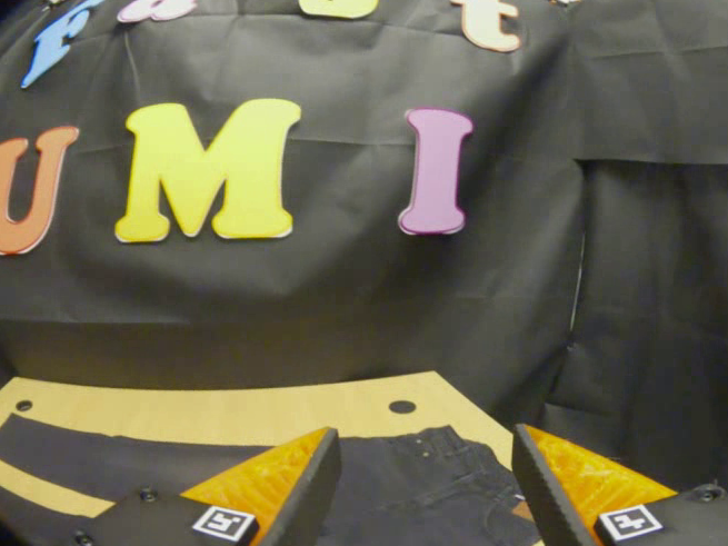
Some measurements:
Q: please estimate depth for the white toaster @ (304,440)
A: This photo doesn't show any white toaster.
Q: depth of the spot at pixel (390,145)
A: about 26.5 in
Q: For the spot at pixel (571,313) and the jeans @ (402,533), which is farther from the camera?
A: the spot at pixel (571,313)
